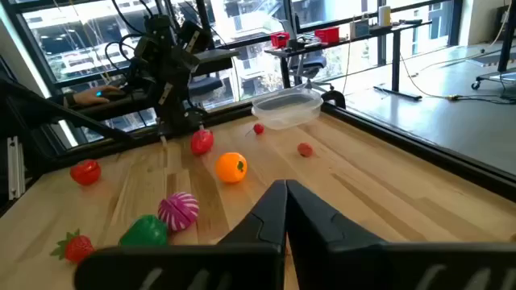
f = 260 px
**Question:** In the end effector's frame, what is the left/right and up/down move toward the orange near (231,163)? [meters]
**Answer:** Left: 0.066 m, then down: 0.126 m

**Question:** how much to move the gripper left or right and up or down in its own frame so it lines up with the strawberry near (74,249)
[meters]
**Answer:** Left: 0.259 m, then down: 0.189 m

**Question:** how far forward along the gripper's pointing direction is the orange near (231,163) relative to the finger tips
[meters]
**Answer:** About 0.308 m

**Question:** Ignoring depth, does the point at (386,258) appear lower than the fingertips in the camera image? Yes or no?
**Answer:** Yes

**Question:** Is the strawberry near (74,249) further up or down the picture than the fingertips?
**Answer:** Down

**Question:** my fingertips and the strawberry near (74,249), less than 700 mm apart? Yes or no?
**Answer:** Yes

